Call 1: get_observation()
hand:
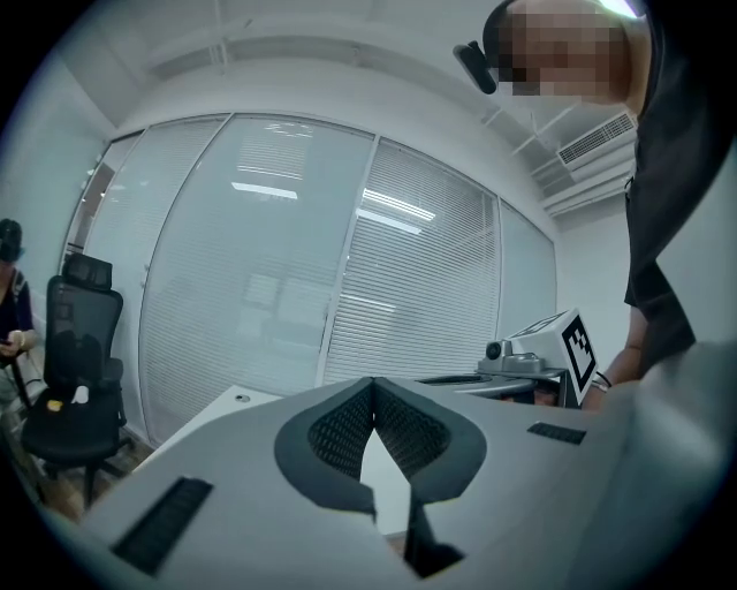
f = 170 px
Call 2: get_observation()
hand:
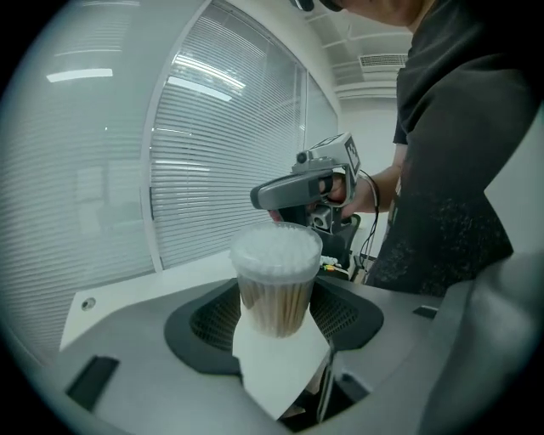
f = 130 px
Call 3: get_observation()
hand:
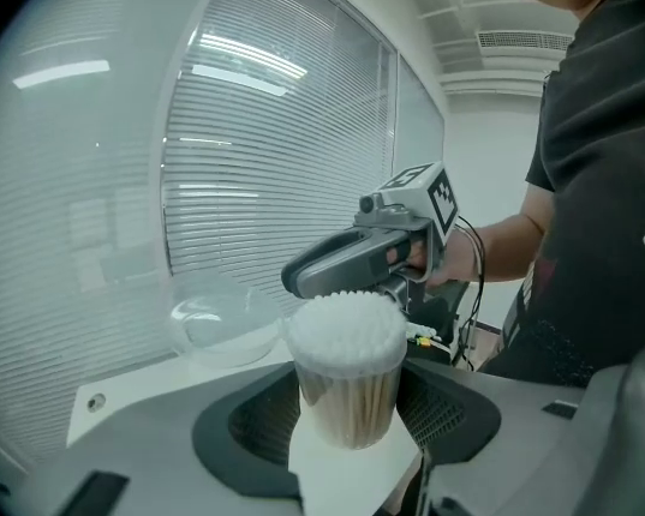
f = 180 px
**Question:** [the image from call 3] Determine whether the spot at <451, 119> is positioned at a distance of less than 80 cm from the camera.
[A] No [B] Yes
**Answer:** [A]

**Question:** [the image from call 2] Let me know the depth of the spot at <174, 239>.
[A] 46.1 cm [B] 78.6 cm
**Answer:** [A]

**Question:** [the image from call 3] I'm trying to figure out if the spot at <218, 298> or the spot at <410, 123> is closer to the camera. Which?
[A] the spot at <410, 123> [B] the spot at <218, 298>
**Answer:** [B]

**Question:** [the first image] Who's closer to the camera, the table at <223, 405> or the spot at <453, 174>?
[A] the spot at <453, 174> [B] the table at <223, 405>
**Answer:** [B]

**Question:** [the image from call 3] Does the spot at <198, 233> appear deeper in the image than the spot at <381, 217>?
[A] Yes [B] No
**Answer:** [A]

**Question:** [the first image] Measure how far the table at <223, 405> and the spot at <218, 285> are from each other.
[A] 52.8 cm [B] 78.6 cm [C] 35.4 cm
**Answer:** [A]

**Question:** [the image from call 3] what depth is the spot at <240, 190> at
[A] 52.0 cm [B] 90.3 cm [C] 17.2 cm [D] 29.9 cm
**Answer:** [A]

